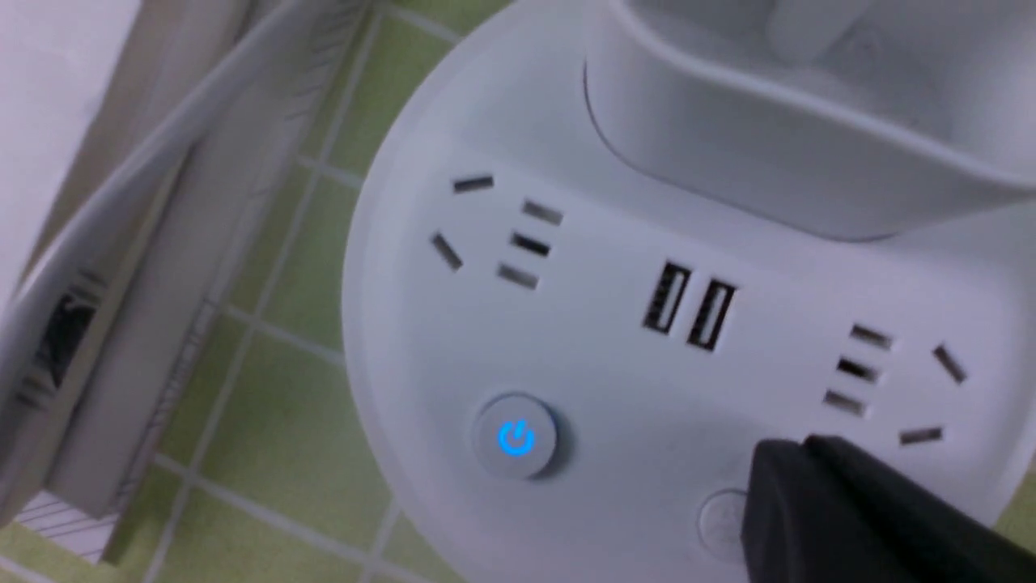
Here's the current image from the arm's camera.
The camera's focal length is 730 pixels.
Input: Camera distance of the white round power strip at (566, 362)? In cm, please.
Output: approximately 14 cm
